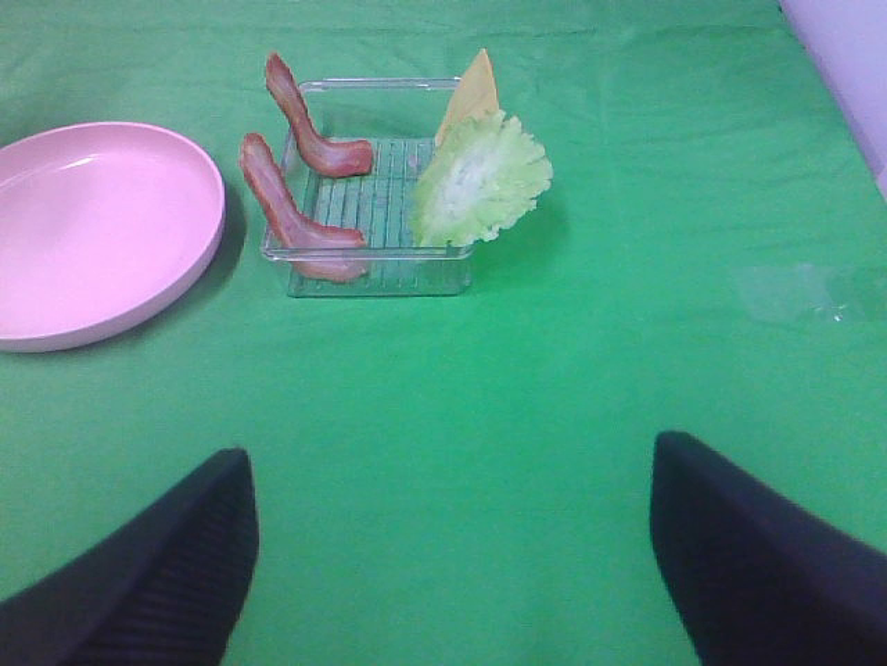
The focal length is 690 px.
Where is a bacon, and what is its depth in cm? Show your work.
Position in the image: (330, 158)
Edges: (266, 83), (359, 174)
Size in pixels = sqrt((359 - 266)^2 + (174 - 83)^2) = 130 px
Actual size ≈ 9.6 cm
Distance = focal length * actual size / size in pixels = 690 * 9.6 / 130 = 51.0 cm
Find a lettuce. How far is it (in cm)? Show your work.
Position in the image: (488, 172)
Edges: (414, 237), (529, 134)
Size in pixels = sqrt((529 - 414)^2 + (237 - 134)^2) = 154 px
Actual size ≈ 10.2 cm
Distance = focal length * actual size / size in pixels = 690 * 10.2 / 154 = 45.7 cm
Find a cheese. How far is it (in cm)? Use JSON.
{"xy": [476, 97], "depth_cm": 49.1}
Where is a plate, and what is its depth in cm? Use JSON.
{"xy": [112, 207], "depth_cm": 50.7}
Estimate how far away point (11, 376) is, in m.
0.422
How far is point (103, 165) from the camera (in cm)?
53.4
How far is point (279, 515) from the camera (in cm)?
36.2
